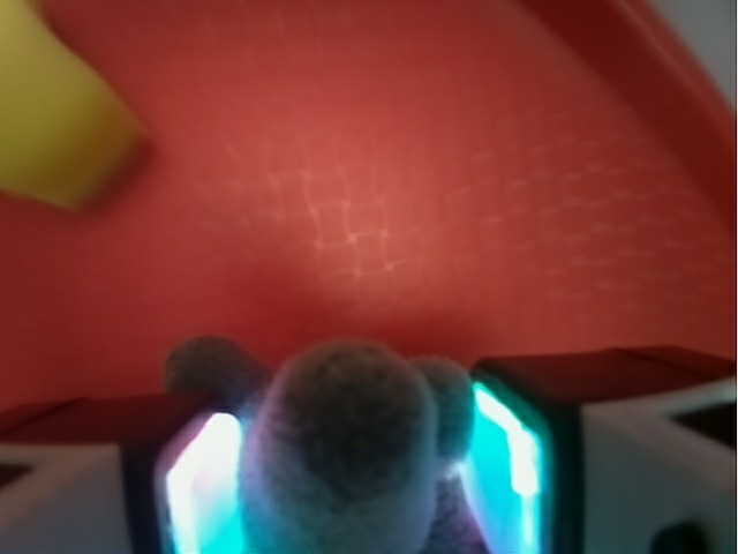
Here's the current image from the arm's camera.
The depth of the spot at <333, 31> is 9.3cm.
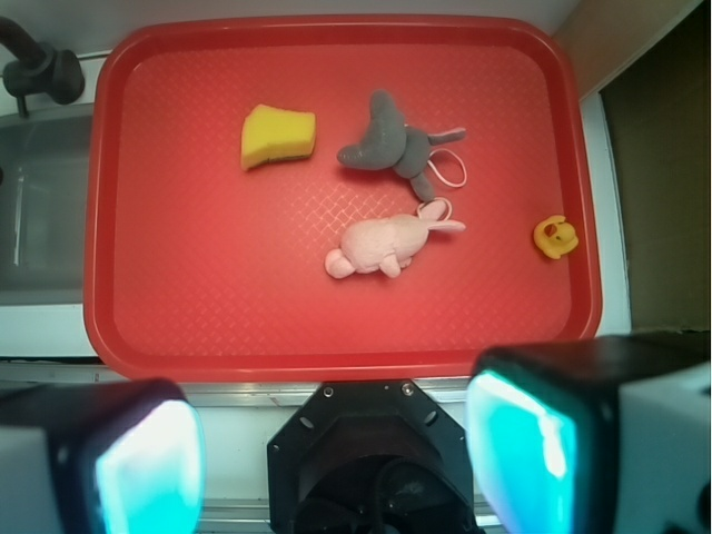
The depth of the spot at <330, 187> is 29.5cm.
